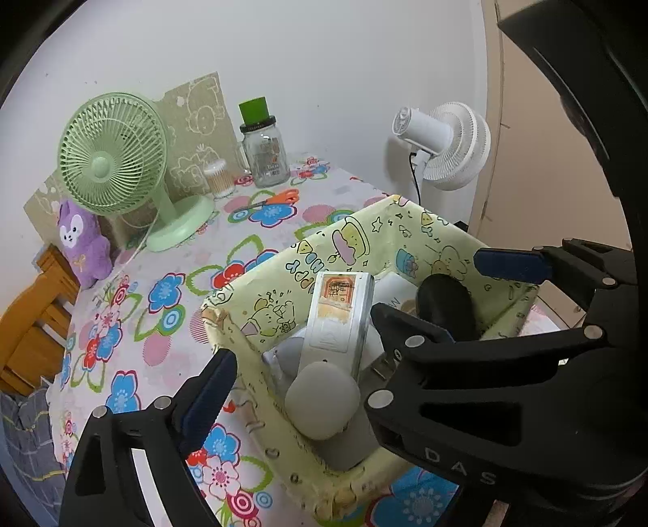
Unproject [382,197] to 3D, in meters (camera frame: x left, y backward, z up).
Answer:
(-0.093, -0.392, 0.143)

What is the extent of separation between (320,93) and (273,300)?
1.947 ft

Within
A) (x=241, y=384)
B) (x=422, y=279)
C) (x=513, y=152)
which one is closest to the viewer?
(x=241, y=384)

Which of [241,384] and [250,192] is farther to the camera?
[250,192]

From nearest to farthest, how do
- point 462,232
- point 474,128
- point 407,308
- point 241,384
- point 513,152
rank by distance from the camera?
point 241,384, point 462,232, point 407,308, point 474,128, point 513,152

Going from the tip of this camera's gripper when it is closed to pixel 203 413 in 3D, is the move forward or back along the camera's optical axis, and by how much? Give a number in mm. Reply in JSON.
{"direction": "back", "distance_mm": 55}

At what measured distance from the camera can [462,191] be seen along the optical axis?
108.1 centimetres

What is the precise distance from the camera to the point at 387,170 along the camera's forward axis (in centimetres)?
77.4

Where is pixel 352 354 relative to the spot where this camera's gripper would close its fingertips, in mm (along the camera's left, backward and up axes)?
(-18, -37, -15)

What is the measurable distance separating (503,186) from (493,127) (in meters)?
0.29

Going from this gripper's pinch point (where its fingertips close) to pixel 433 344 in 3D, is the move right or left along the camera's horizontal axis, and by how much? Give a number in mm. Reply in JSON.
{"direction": "right", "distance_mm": 35}

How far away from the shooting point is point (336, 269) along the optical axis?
0.708ft

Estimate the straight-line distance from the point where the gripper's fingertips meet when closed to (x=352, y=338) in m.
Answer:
0.04

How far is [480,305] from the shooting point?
0.586 feet

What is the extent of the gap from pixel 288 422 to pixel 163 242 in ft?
1.37

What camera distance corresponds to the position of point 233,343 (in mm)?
165

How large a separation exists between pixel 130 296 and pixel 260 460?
35.5 centimetres

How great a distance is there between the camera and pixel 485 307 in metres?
0.17

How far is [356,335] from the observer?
170 millimetres

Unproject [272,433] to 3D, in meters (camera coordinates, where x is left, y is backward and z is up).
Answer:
(0.027, -0.108, -0.076)

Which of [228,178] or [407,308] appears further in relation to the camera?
[228,178]

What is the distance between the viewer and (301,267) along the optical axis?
191mm

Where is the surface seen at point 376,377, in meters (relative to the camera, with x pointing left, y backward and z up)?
(-0.042, -0.196, -0.079)

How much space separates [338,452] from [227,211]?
1.442 feet

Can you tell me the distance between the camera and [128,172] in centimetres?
25.4

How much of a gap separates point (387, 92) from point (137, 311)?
0.83 m
